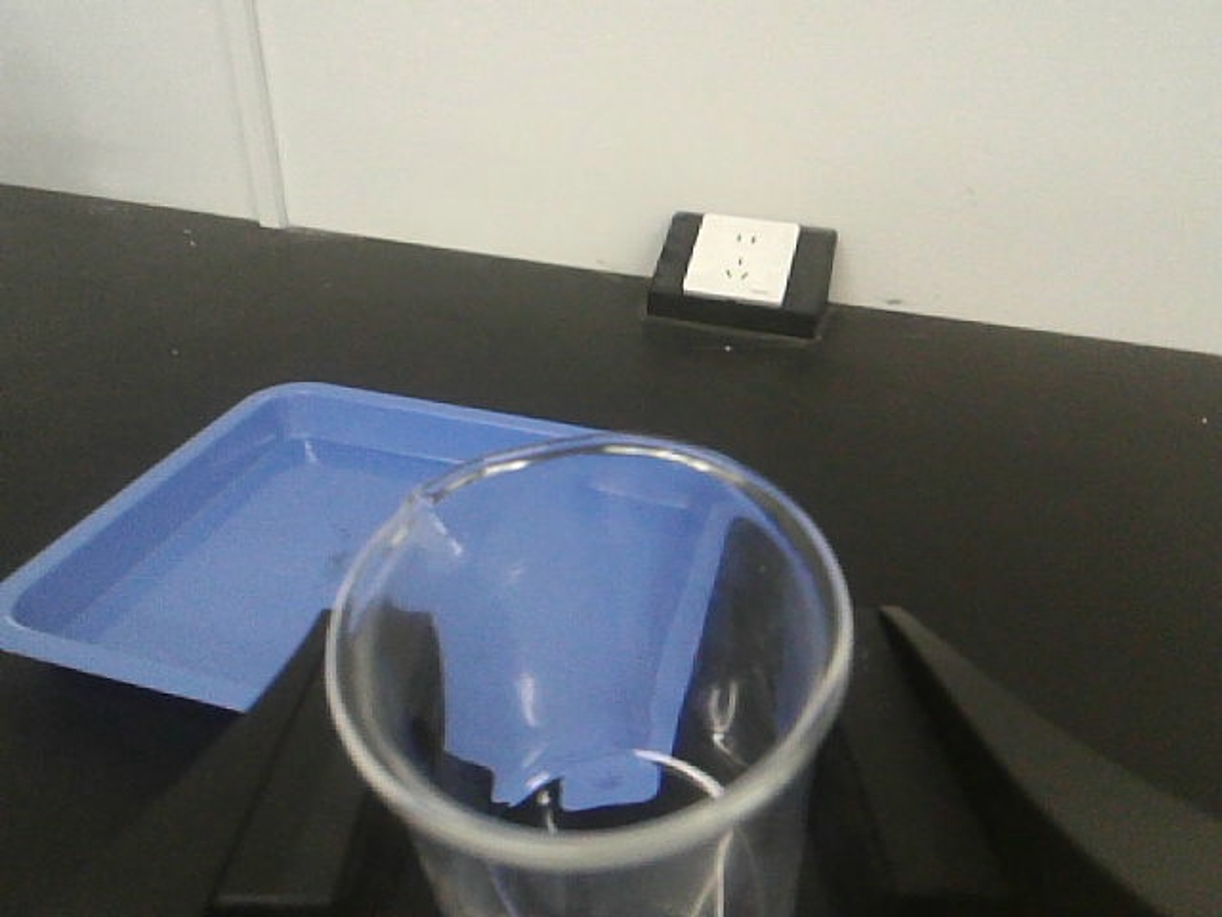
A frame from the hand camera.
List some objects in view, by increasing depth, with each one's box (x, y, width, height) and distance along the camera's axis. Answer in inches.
blue tray: [0, 384, 584, 327], 19.9 in
black and white power outlet: [645, 212, 191, 126], 31.9 in

